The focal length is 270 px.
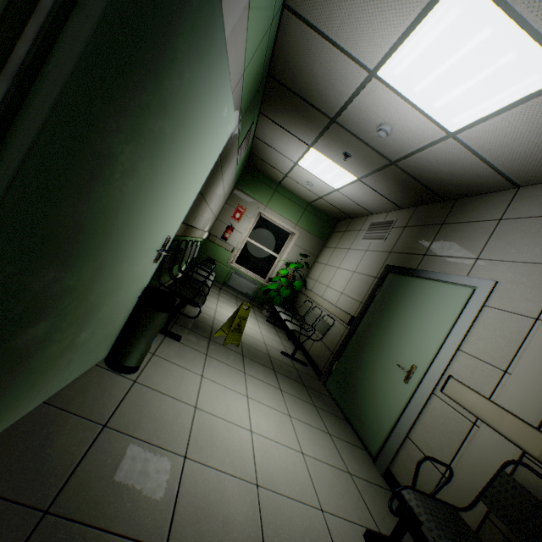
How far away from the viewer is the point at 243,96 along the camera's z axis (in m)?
2.82

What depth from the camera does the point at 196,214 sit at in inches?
154

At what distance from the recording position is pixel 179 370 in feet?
8.20

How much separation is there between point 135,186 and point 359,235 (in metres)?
5.47

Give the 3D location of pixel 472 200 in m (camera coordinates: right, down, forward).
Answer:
(2.57, -0.90, 3.44)

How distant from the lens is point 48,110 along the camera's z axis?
0.64 metres

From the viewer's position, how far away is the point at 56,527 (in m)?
1.03

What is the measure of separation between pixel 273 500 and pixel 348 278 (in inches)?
168

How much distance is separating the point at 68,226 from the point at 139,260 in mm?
774

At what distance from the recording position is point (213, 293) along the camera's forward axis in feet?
21.0

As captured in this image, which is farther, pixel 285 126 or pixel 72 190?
pixel 285 126

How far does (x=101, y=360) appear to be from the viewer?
6.56 ft

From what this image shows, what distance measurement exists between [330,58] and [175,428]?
345 centimetres

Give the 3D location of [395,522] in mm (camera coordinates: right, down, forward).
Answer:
(958, 1945, 2092)

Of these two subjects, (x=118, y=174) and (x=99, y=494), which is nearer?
(x=118, y=174)

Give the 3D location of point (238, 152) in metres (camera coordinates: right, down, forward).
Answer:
(-0.54, -1.97, 4.49)

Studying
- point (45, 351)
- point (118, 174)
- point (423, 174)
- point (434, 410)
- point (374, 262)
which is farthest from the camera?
point (374, 262)

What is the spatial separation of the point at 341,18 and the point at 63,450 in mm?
3435

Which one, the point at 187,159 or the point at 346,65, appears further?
the point at 346,65

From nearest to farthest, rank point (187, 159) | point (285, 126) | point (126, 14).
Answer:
point (126, 14) → point (187, 159) → point (285, 126)

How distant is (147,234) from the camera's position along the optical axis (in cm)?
157

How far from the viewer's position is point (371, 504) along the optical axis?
2152 millimetres

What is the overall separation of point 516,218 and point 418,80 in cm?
171
